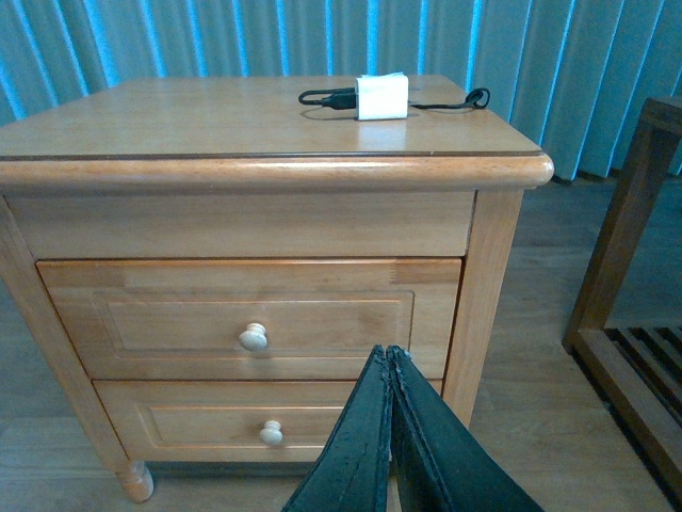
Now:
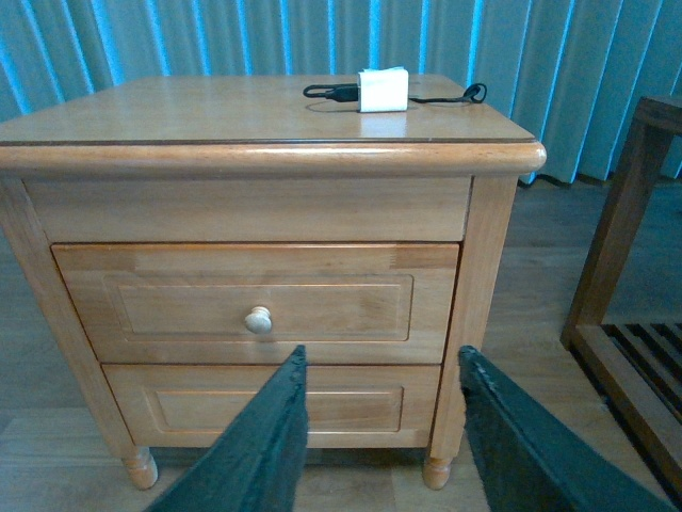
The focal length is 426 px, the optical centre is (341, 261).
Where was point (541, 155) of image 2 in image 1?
[549, 168]
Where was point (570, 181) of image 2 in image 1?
[571, 179]
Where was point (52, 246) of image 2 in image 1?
[37, 263]
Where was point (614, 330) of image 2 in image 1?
[617, 334]
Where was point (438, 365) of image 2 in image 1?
[439, 380]
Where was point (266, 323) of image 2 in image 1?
[262, 340]
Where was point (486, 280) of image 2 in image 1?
[489, 295]
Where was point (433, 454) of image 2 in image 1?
hidden
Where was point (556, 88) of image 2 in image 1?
[557, 85]
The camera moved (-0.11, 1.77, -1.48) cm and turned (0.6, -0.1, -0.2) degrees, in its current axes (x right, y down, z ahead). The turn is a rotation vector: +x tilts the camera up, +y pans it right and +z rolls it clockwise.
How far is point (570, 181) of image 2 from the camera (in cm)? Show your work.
In image 1: (571, 179)
Lens distortion: small
With the camera's turn undone = (571, 179) rotated by (-0.6, 0.1, 0.2) degrees = (572, 184)
Shift in y = 184 - 181 = 3 px, too small to triangulate
Estimated depth ~ 171.8 cm
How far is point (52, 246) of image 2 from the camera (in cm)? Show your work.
In image 1: (37, 263)
Lens distortion: small
With the camera's turn undone = (37, 263) rotated by (-0.6, 0.1, 0.2) degrees = (38, 266)
Shift in y = 266 - 246 = 20 px
Pixels from centre = 266 - 261 = 5 px
Depth = (focal length * move down - pixels from centre * move ahead) / shift = (426 * 1.77 - 5 * (-1.48)) / 20 = (754.02 - (-7.4)) / 20 = 761.42 / 20 = 38.1 cm
